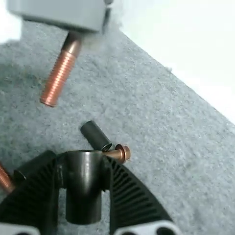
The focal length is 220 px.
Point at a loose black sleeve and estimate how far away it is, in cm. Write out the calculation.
Location: (95, 135)
Endpoints: (84, 123), (106, 150)
Span in the image = √((106 − 84)² + (150 − 123)²) = 35 px
Physical span ≈ 3.6 cm
Distance = focal length × physical span ÷ span in the image = 220 × 3.6 ÷ 35 = 22.6 cm
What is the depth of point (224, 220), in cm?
23.3
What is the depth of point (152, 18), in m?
0.45
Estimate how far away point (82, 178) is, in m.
0.11
